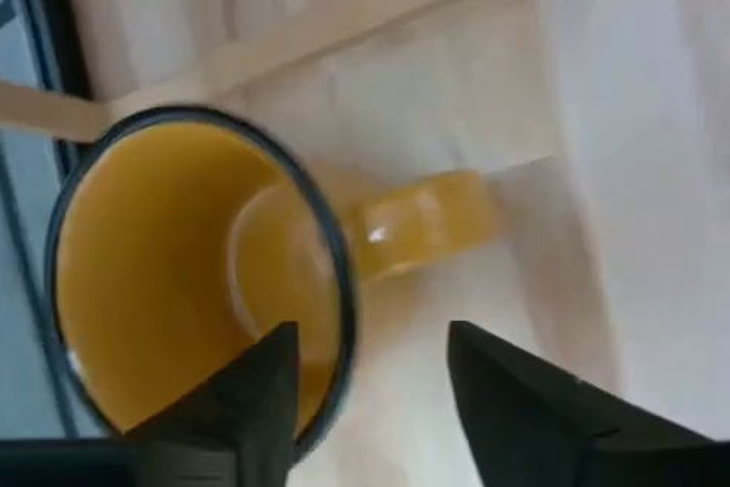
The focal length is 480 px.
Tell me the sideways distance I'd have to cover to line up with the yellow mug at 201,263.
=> 6.7 centimetres to the left
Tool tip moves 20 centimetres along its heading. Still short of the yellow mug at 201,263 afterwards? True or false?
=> False
